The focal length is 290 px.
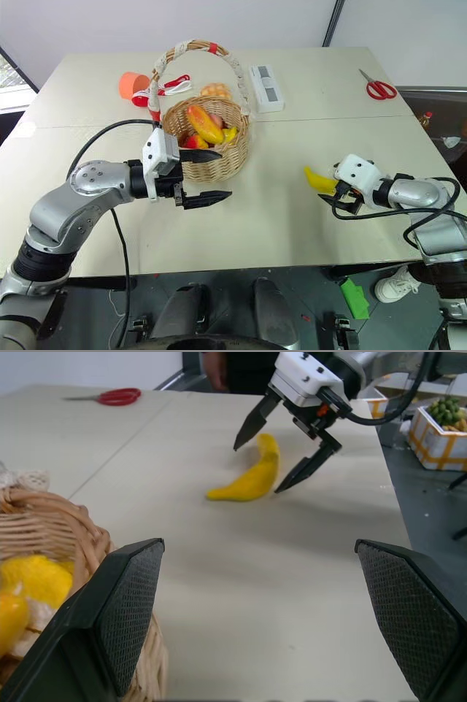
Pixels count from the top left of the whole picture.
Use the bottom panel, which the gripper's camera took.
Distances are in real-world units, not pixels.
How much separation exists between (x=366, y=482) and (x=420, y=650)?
332 mm

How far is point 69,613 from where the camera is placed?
61mm

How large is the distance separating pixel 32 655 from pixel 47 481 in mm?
177

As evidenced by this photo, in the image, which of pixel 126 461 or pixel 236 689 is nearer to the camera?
pixel 236 689

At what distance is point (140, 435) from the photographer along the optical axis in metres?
0.482

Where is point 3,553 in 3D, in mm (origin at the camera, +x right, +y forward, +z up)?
(-171, 211, -19)

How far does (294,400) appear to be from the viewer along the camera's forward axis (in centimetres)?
25.8

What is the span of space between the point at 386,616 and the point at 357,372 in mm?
277

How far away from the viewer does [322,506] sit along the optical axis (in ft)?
1.068

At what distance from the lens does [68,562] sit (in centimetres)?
19.8

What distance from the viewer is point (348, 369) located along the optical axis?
0.920 feet

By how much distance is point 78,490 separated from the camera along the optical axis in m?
0.364

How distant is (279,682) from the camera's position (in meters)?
0.187

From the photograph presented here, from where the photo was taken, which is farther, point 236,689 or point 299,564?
point 299,564

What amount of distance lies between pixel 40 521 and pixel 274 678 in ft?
0.614

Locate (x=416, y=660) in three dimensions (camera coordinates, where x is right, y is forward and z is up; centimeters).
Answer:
(4.4, 6.9, -3.2)

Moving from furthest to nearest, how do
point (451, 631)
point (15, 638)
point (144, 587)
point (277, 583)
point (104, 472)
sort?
1. point (104, 472)
2. point (277, 583)
3. point (15, 638)
4. point (144, 587)
5. point (451, 631)
